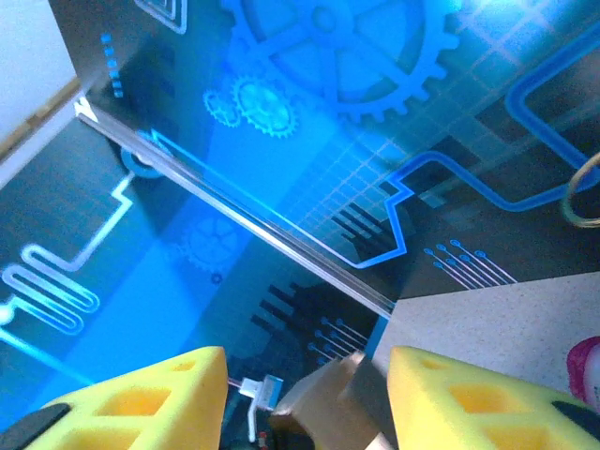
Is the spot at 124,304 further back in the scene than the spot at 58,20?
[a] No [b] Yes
b
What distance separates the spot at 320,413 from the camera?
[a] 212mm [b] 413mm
a
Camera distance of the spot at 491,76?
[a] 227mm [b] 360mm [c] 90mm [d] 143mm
b
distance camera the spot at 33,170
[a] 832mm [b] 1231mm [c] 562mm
a
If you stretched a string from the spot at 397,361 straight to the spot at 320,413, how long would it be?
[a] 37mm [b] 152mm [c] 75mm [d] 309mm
b
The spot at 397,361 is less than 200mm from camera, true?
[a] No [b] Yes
b
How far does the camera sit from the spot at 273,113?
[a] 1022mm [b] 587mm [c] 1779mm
b
